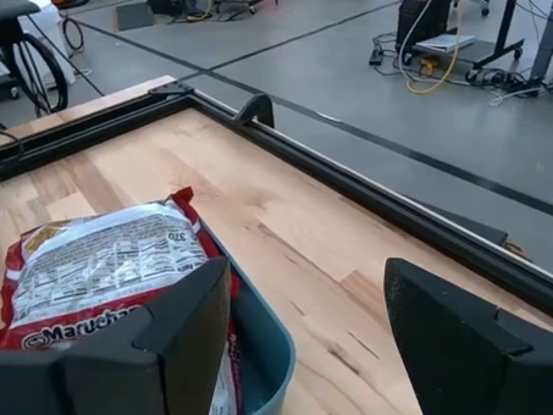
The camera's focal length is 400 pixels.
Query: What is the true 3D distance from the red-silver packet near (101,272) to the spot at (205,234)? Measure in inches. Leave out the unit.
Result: 2.9
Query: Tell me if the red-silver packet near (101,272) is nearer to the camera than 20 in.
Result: yes
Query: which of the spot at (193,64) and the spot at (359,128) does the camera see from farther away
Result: spot at (193,64)
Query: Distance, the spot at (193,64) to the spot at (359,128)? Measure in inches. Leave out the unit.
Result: 74.4
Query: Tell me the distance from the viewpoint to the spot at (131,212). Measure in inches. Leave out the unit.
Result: 10.6
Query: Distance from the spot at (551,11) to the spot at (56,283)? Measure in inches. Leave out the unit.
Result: 126.5
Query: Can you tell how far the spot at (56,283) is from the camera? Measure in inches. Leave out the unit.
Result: 9.3
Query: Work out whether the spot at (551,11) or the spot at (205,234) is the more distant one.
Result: spot at (551,11)
